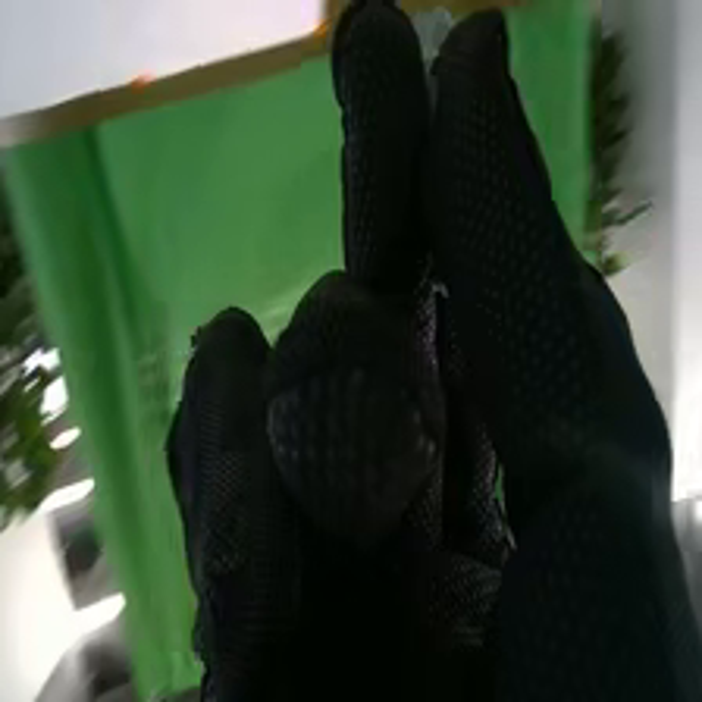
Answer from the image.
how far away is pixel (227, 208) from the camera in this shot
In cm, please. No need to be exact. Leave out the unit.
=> 120
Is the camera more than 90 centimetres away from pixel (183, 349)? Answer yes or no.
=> yes
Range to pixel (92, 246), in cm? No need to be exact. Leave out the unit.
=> 120
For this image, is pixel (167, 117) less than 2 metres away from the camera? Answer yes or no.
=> yes
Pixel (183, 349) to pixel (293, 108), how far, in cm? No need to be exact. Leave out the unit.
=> 61
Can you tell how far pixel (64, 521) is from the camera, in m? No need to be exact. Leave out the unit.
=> 2.80
